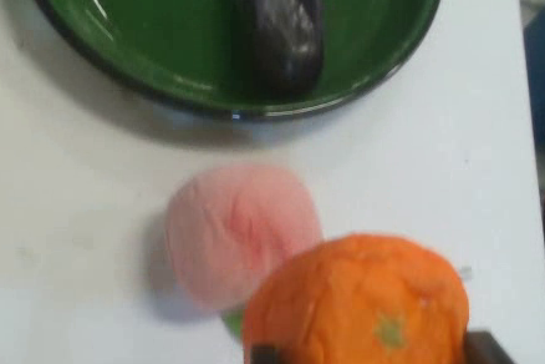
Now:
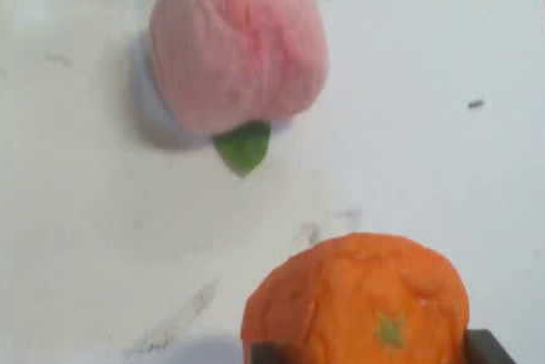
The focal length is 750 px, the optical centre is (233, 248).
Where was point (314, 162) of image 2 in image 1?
hidden
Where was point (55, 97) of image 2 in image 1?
[77, 278]
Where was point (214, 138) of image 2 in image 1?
[221, 313]
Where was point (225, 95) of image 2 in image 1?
[229, 292]
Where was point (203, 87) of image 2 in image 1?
[209, 286]
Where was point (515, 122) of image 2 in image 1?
[500, 295]
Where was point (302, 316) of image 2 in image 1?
moved
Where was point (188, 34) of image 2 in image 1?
[197, 242]
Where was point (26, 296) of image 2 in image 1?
out of view
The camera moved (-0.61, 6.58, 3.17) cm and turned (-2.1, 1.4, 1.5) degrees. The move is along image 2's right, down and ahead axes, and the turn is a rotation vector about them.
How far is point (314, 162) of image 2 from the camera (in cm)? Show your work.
In image 1: hidden, so can't triangulate
Estimated depth ~ 33.1 cm
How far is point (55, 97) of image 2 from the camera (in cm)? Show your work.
In image 1: (77, 278)
Lens distortion: small
Without the rotation = (77, 278) rotated by (2.1, -1.4, -1.5) degrees = (58, 255)
Disparity in y = 255 - 97 = 158 px
Pixels from centre = 255 - 248 = 7 px
Depth = (focal length * move down - pixels from centre * move ahead) / disparity = (750 * 6.58 - 7 * 3.17) / 158 = (4935 - 22.19) / 158 = 4912.81 / 158 = 31.1 cm
